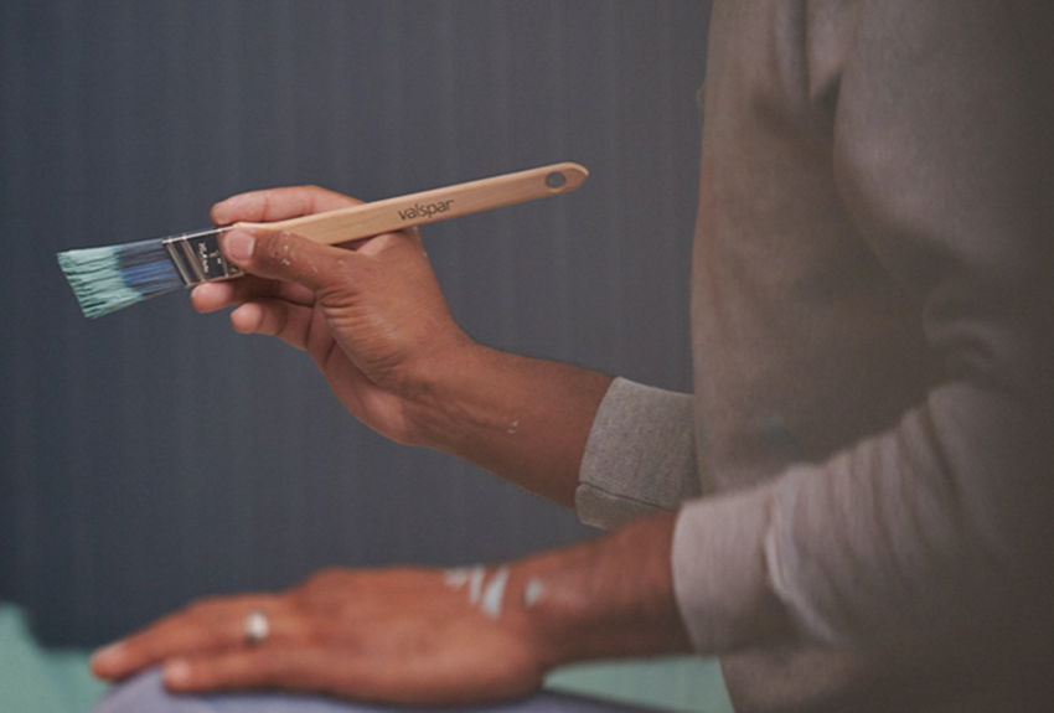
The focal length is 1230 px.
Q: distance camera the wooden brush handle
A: 26.2 inches
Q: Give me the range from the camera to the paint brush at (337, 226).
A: 26.1 inches
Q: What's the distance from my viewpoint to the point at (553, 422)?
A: 26.6 inches
